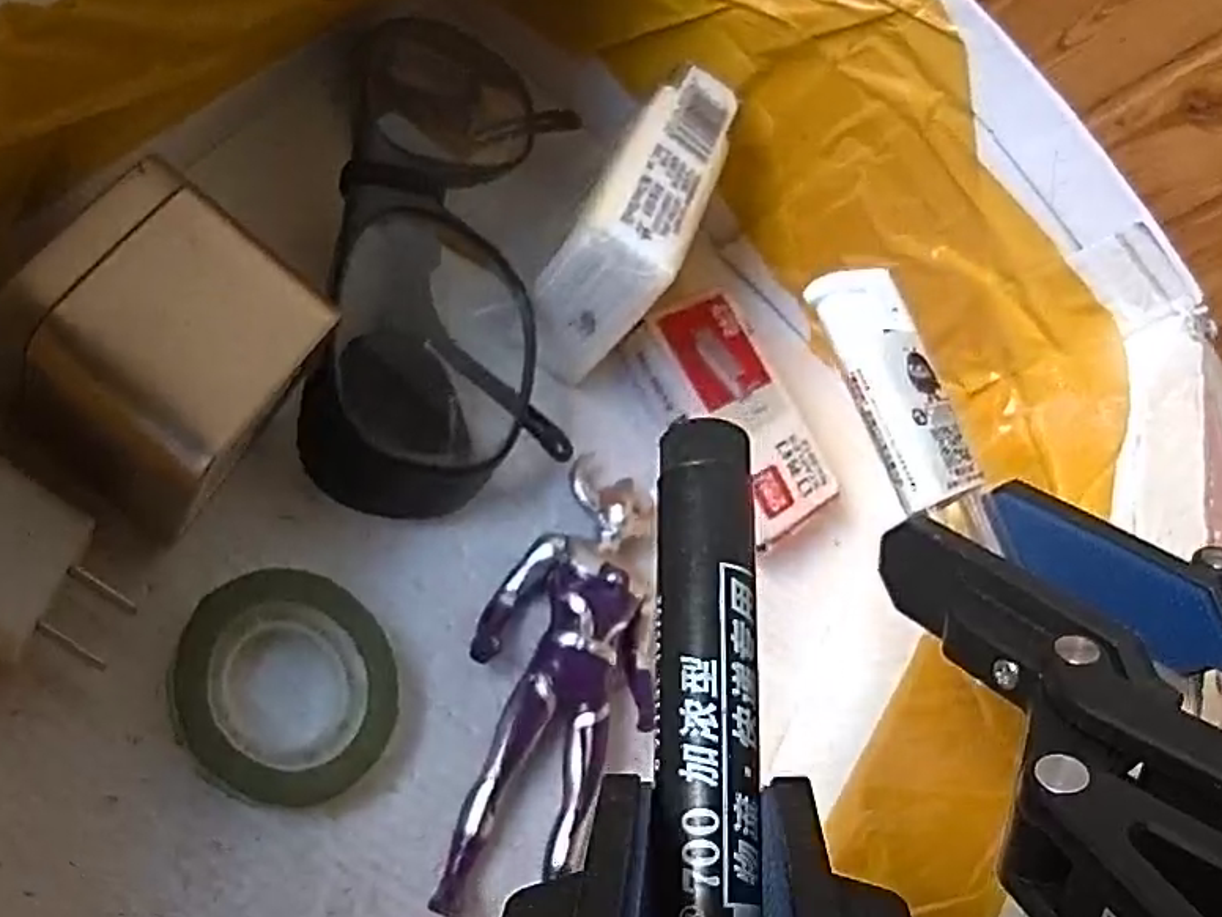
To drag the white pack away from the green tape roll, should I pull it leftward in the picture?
no
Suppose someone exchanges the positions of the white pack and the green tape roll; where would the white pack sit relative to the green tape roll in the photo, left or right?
left
